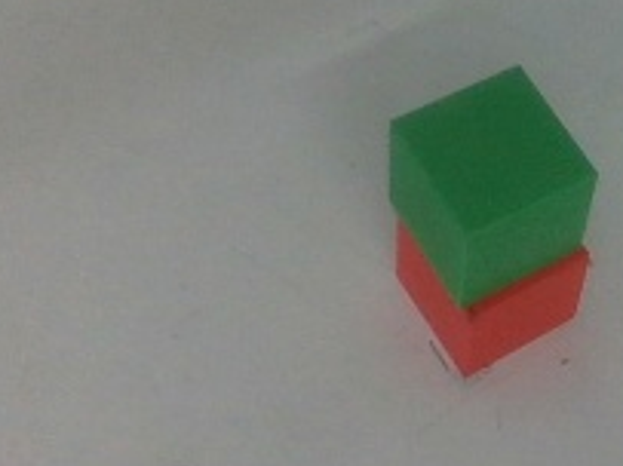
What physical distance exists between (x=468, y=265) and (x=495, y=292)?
3.2cm

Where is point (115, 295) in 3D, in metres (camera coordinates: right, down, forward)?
(-0.071, 0.023, 0.541)

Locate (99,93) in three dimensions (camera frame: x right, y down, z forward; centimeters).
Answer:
(-8.4, -5.7, 59.0)

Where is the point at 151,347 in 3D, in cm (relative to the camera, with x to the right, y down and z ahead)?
(-5.7, 4.2, 52.9)

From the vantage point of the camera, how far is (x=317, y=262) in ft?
1.774

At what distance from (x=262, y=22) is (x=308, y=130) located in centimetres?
5.9

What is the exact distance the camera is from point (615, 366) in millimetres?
507

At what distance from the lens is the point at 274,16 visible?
1.981ft

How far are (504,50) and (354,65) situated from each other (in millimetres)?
63

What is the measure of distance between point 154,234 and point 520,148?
0.173 m

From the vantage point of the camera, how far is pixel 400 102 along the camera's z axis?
576mm

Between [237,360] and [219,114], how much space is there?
11.1 cm

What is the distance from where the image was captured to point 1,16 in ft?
2.017

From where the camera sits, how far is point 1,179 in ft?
1.877

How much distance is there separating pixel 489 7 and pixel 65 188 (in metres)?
0.189

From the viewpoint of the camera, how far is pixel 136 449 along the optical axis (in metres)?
0.509

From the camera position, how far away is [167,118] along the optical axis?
582mm

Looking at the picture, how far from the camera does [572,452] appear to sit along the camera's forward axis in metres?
0.492
